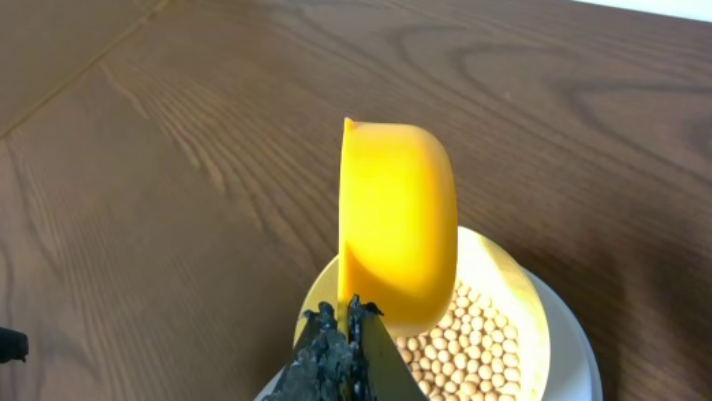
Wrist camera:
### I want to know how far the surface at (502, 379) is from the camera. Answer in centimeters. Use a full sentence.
The range from the camera to the surface at (502, 379) is 21.7 cm.

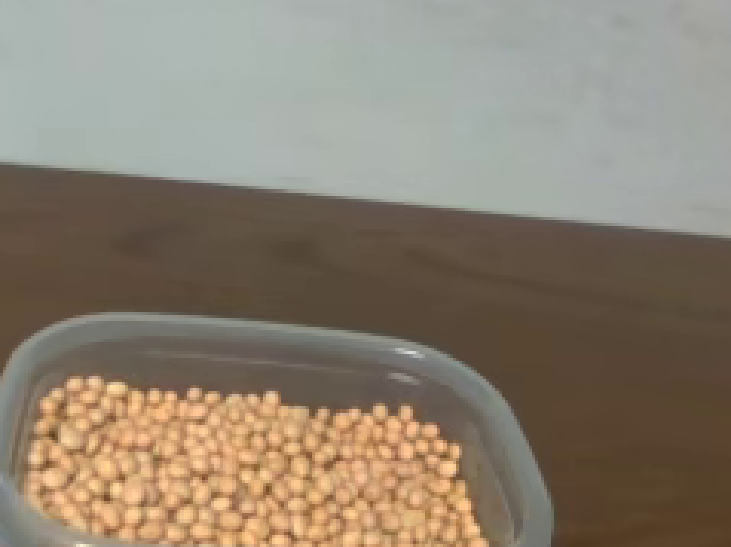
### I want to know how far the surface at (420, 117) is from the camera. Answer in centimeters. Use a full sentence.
The range from the camera to the surface at (420, 117) is 62.3 cm.

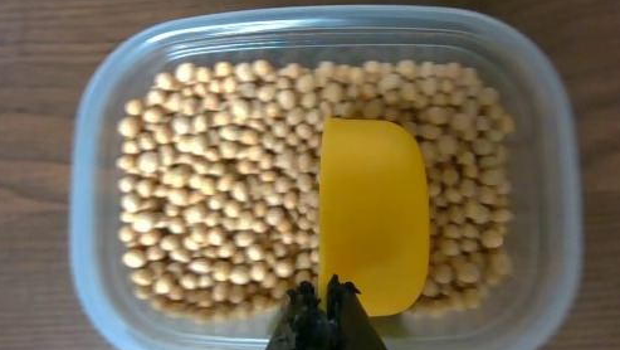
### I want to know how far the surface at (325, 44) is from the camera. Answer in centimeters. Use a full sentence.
The range from the camera to the surface at (325, 44) is 14.4 cm.

